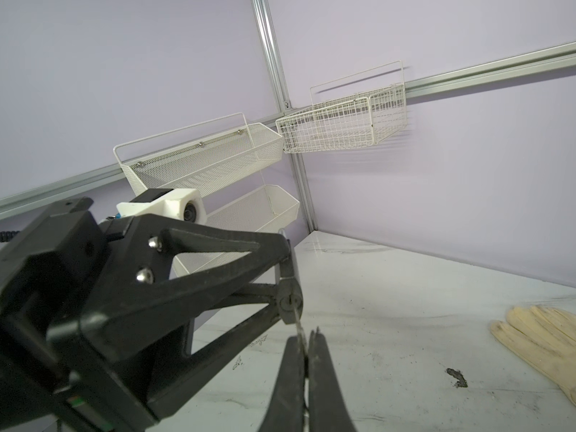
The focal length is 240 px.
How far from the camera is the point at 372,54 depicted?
528mm

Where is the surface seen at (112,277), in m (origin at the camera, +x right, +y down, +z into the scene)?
(-0.066, 0.021, 0.097)

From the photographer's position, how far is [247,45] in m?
0.684

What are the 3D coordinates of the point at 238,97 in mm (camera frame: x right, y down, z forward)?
(-137, -312, 680)

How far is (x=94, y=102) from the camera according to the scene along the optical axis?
0.484 meters

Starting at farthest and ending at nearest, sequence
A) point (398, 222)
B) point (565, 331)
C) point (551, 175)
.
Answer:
point (398, 222) > point (551, 175) > point (565, 331)

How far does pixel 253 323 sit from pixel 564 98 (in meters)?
0.556

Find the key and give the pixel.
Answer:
(301, 331)

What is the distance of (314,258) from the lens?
752 mm

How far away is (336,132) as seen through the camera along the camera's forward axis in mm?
662

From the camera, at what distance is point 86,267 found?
0.101 meters

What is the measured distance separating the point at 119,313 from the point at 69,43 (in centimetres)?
58.9

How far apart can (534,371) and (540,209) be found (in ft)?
0.888

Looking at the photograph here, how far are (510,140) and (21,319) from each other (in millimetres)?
621

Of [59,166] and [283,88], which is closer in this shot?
[59,166]

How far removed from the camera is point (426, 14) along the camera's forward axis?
1.408 ft

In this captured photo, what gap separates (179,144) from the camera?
58.9 centimetres

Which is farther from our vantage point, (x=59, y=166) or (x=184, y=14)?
(x=184, y=14)
